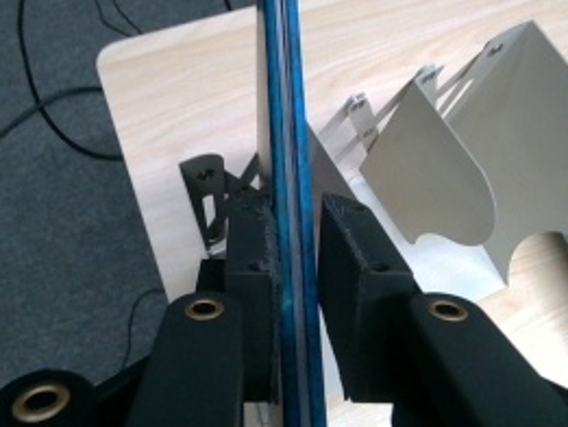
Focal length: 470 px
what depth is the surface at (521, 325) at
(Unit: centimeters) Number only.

39.8

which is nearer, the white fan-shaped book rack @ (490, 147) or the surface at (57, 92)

white fan-shaped book rack @ (490, 147)

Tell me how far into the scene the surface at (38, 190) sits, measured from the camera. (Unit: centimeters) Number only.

105.7

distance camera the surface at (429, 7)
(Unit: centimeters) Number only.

50.5

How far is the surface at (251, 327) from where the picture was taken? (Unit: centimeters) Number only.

7.8

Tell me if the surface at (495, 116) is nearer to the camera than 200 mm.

No

